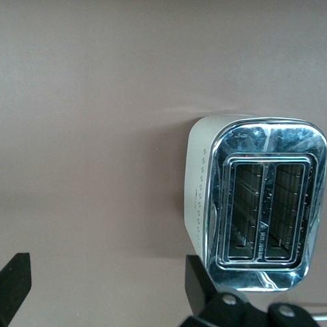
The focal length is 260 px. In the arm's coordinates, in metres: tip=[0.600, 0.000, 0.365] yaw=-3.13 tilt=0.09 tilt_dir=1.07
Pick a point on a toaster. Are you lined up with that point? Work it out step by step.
Toaster: pixel (255, 201)
Where the gripper would land: (128, 159)
Error right in the picture ≈ 0.180 m
Error up in the picture ≈ -0.031 m
Picture right, in the arm's axes = (cos(yaw), sin(yaw)) = (cos(-3.13), sin(-3.13)) = (-1.000, -0.012)
Picture up, in the arm's axes = (-sin(yaw), cos(yaw)) = (0.012, -1.000)
Move = error right · picture right + error up · picture up = 0.180 · (-1.000, -0.012) + (-0.031) · (0.012, -1.000) = (-0.180, 0.029) m
Goal = tip + move = (0.600, 0.000) + (-0.180, 0.029) = (0.420, 0.029) m
Distance to move = √((-0.180)² + 0.029²) = 0.182 m
Lined up (within 0.02 m)? 0.182 ≥ 0.02, so no
